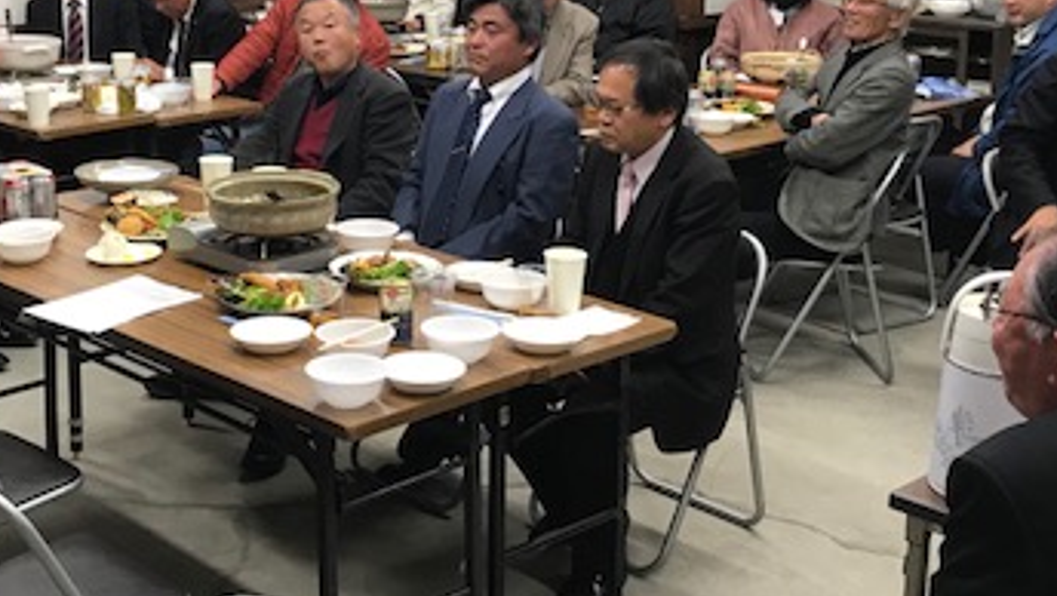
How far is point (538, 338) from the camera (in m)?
2.97
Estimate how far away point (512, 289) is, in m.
3.17
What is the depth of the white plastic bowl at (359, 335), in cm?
295.3
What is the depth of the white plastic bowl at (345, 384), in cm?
269.7
